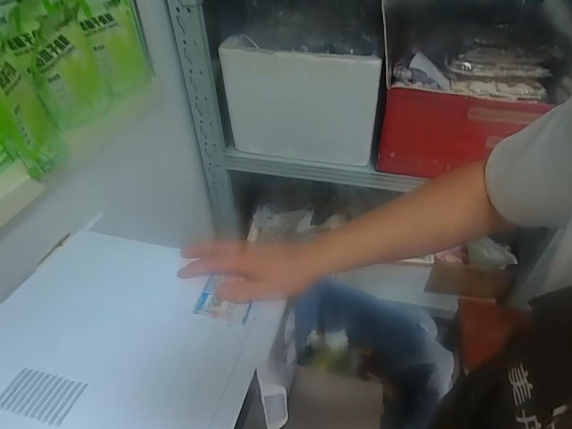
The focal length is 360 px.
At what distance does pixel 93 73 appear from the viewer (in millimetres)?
741

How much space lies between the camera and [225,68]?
3.214 feet

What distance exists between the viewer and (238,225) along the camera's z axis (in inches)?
56.14

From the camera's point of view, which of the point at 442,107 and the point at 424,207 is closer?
the point at 424,207

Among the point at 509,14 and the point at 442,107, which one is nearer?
the point at 442,107

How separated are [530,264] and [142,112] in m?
1.29

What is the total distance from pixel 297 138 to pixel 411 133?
1.064 feet

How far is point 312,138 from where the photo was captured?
3.480 feet

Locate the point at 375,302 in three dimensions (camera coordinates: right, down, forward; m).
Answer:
(0.283, 0.280, 1.116)

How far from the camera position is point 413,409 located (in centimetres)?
109.3

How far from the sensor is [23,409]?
13.68 inches

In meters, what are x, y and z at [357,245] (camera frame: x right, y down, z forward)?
(0.090, 0.039, 0.442)

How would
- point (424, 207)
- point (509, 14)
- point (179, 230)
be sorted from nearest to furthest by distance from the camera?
1. point (424, 207)
2. point (509, 14)
3. point (179, 230)

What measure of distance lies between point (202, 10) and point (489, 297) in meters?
1.32

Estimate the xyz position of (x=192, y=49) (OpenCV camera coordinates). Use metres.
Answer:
(-0.235, -0.419, 0.933)

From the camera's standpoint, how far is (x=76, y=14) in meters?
0.68

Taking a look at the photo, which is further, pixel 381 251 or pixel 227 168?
pixel 227 168

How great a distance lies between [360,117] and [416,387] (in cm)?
84.6

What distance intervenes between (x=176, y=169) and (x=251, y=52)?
45.9 cm

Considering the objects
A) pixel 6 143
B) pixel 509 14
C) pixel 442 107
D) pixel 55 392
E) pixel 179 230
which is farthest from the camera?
pixel 179 230

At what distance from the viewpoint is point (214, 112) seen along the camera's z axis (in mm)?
1083

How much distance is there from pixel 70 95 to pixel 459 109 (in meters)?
0.83

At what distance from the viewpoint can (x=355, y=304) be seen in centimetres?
112.9
